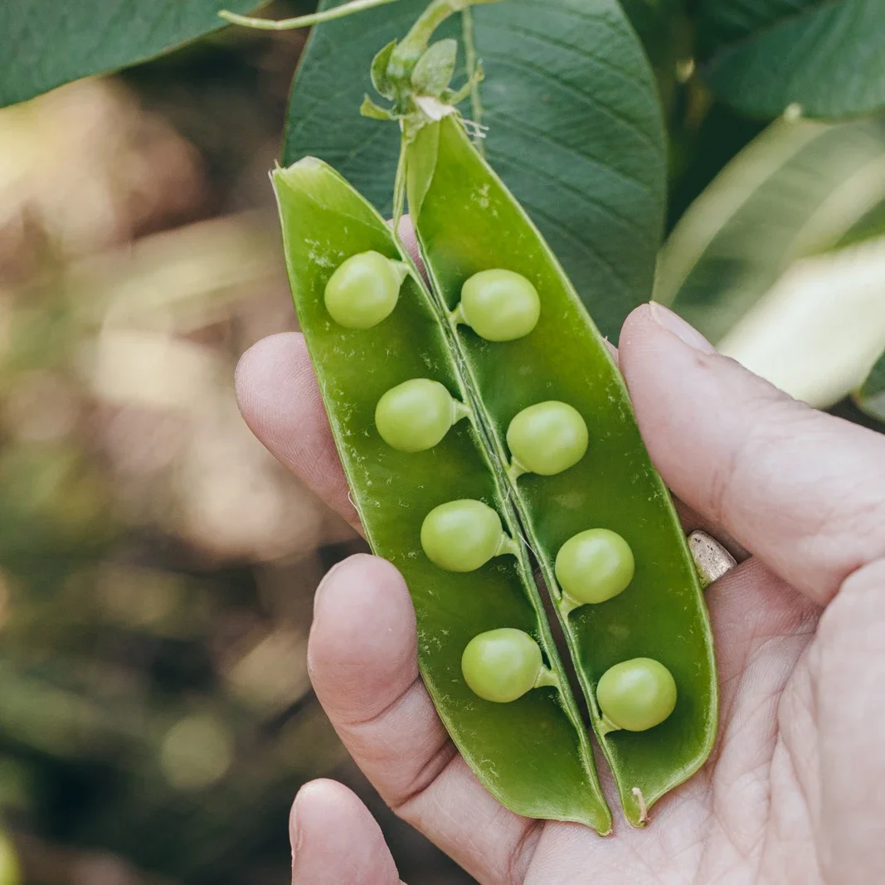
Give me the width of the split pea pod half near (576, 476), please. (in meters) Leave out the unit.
0.019
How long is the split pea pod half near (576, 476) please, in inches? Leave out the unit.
3.7
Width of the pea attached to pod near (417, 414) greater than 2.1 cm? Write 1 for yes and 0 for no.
0
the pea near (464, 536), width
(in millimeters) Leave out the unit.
9
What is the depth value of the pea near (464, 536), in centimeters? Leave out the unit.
18.5
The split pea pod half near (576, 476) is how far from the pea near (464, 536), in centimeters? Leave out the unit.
1.9
